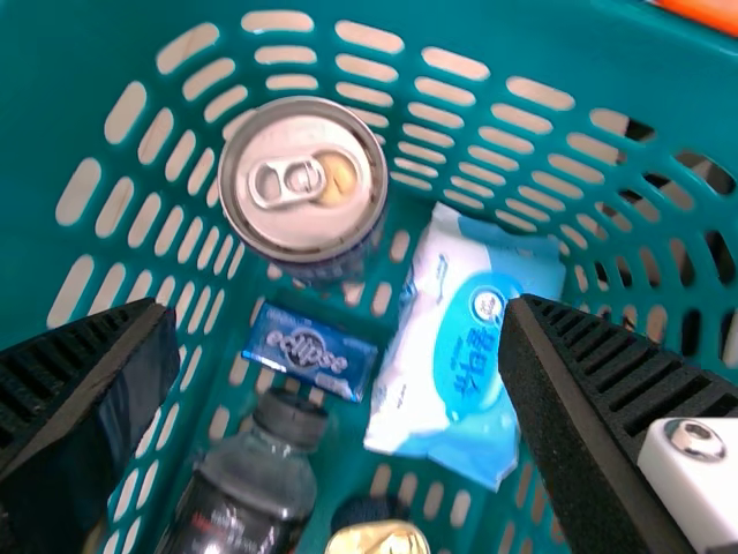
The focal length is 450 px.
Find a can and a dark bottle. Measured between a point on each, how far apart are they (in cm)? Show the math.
Can: pixel (303, 166), depth ≈ 14.5 cm
Dark bottle: pixel (247, 502), depth ≈ 21.7 cm
Difference across the image ≈ 15.1 cm
Depth difference = 21.7 − 14.5 = 7.2 cm
Straight-line distance = √(difference across the image² + depth difference²) = √(15.1² + 7.2²) = 16.7 cm
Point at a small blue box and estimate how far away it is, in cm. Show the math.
Pixel: (303, 349)
Opposite edges: (253, 328), (369, 375)
Size in pixels = √((369 − 253)² + (375 − 328)²) = 125 px
Real size ≈ 7.5 cm
Distance = focal length × real size ÷ size in pixels = 450 × 7.5 ÷ 125 = 27.0 cm
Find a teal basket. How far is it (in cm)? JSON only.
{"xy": [501, 104], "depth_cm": 18.5}
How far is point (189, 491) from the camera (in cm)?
22.3
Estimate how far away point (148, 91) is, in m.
0.152
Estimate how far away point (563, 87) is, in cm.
16.1
